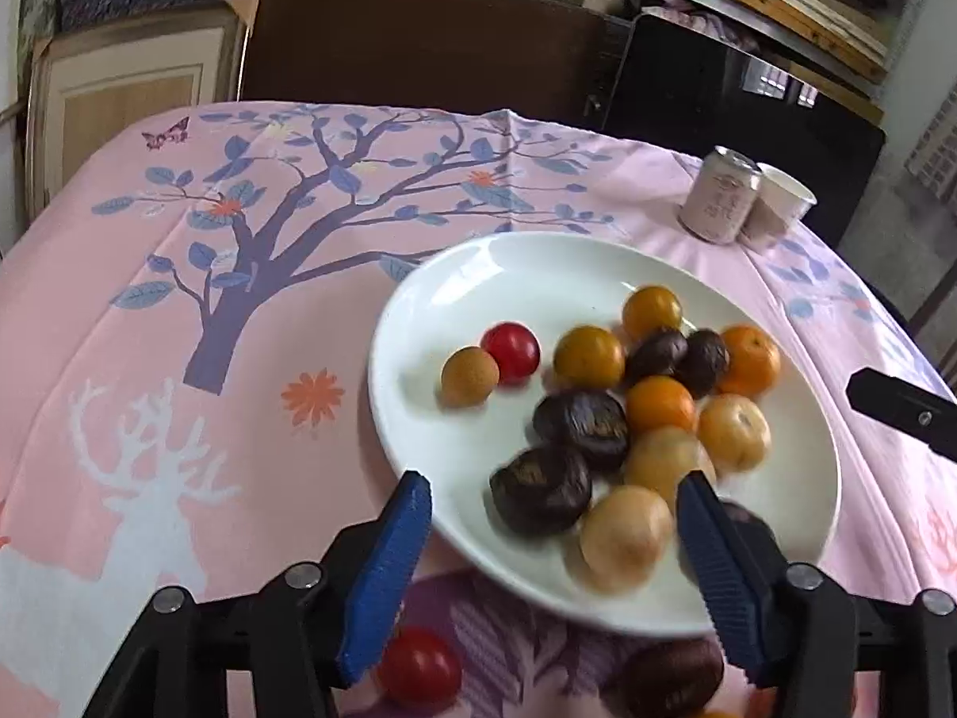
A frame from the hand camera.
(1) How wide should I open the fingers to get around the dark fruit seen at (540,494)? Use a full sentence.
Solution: The real width of the dark fruit seen at (540,494) is roughly 4.0cm.
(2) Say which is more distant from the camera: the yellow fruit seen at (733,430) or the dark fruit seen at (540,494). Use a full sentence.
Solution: In this photo, of the yellow fruit seen at (733,430) and the dark fruit seen at (540,494), the more distant one is the yellow fruit.
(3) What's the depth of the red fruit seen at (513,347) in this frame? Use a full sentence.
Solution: The camera's distance to the red fruit seen at (513,347) comes out to 24.0cm.
